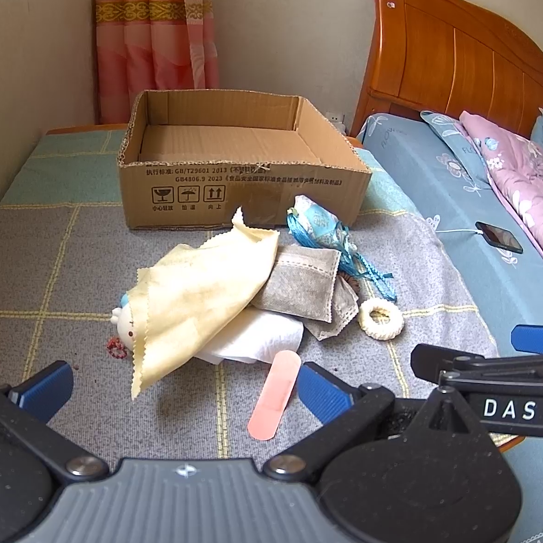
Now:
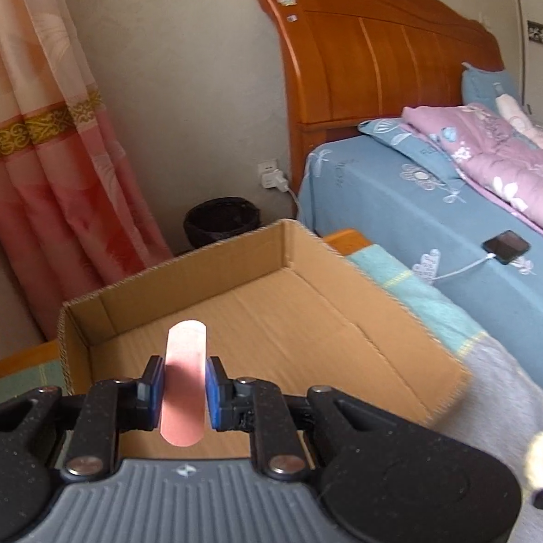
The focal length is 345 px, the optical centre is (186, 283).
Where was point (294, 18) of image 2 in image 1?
[393, 5]
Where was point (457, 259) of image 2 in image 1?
[452, 225]
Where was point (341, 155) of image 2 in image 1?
[394, 125]
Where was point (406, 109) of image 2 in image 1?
[464, 113]
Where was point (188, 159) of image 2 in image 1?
[268, 83]
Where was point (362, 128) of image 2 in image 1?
[423, 115]
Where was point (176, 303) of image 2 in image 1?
[213, 119]
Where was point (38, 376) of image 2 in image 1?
[106, 134]
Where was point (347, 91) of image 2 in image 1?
[420, 80]
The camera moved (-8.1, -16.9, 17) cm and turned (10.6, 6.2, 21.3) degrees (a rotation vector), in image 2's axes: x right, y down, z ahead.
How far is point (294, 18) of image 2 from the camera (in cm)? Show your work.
In image 1: (393, 5)
Lens distortion: too large to triangulate
Estimated depth ≈ 80.4 cm
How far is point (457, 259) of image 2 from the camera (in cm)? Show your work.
In image 1: (452, 225)
Lens distortion: too large to triangulate
Estimated depth ≈ 56.2 cm
